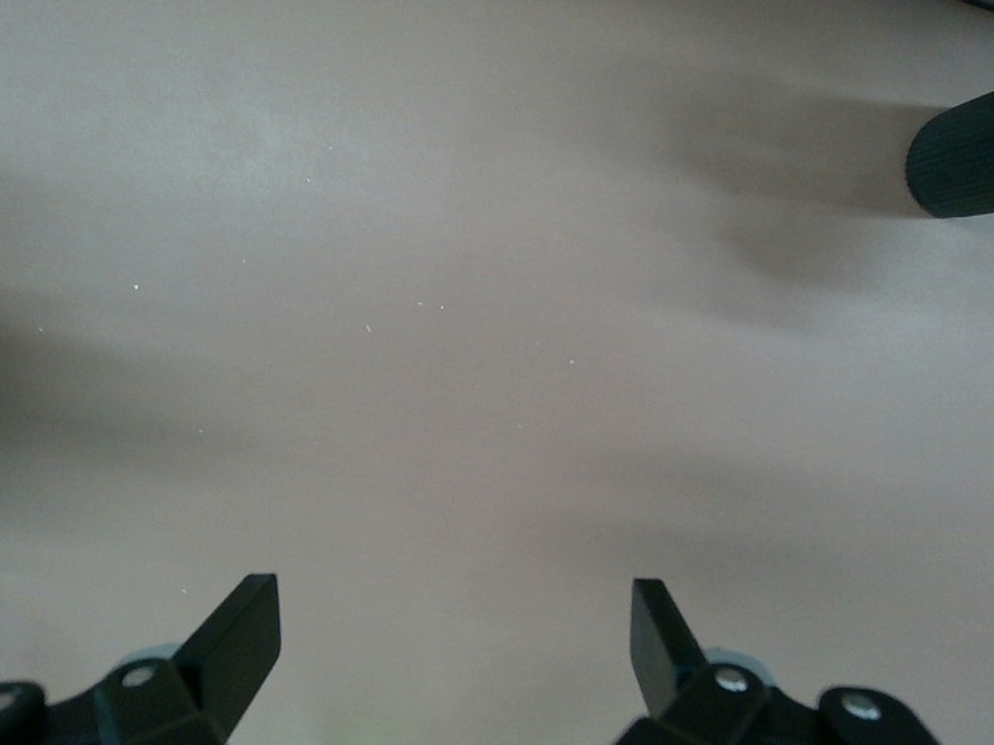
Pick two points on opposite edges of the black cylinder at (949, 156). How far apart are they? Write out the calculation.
Actual size ~ 8.6 cm
Edge pixels: (949, 110), (949, 216)
Size in pixels = 216 - 110 = 106 px
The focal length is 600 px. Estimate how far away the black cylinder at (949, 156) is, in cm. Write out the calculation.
Distance from the camera = focal length * actual size / size in pixels = 600 * 8.6 / 106 = 48.7 cm
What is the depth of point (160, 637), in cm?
61.4
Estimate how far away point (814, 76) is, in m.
0.524
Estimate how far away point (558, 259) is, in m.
0.551
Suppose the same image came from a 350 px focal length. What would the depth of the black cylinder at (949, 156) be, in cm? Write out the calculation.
Distance from the camera = focal length * actual size / size in pixels = 350 * 8.6 / 106 = 28.4 cm
